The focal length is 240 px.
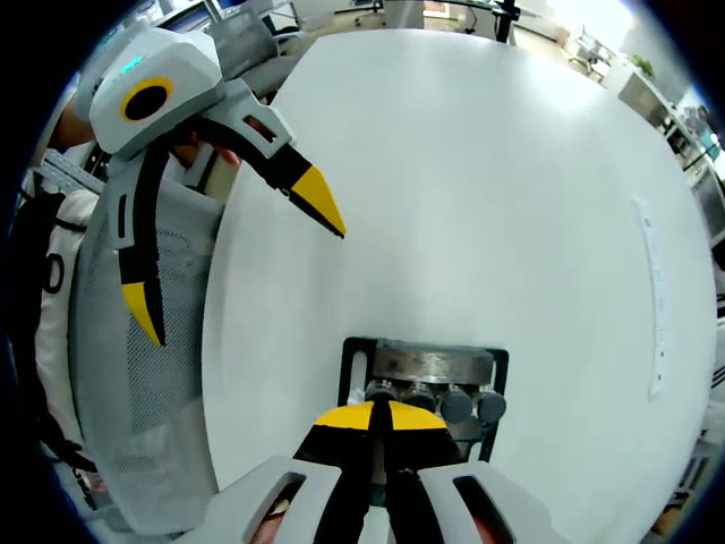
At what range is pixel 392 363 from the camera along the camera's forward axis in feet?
0.481

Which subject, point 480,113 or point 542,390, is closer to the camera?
point 542,390

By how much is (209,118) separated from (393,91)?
25.9 cm

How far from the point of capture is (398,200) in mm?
212

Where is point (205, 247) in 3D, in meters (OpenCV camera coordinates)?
(-0.202, -0.050, 0.235)

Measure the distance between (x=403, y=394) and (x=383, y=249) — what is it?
12.1cm

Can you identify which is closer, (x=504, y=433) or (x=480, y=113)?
(x=504, y=433)

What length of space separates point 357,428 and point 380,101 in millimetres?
335

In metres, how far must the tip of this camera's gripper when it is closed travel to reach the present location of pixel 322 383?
0.084

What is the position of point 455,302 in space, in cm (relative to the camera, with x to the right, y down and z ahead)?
(6.8, 1.1, 19.2)

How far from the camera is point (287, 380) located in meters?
0.195

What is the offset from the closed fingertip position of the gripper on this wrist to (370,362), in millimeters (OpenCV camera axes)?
(-7, -3, 62)

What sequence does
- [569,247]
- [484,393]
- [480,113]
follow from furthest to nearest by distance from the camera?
[480,113], [569,247], [484,393]

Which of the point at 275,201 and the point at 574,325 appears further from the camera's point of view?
the point at 275,201

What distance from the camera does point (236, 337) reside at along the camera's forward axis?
207mm

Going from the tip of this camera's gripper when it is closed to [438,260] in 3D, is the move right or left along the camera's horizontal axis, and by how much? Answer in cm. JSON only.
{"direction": "right", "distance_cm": 5.1}

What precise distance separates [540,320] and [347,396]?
0.184 metres

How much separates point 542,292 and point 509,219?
77mm

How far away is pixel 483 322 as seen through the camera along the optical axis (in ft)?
0.612

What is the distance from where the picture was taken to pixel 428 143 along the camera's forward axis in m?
0.221

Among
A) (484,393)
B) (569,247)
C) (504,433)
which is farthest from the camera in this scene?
(569,247)

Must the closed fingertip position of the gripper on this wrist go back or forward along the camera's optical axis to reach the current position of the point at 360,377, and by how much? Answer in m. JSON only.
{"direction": "forward", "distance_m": 0.062}

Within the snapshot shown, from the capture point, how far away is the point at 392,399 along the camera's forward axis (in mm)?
132

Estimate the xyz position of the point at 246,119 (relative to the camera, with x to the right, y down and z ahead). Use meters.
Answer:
(-0.077, -0.102, 0.103)

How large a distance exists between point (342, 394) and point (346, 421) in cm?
10.7

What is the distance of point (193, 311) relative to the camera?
22.6 centimetres

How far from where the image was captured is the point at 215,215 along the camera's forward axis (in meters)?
0.237
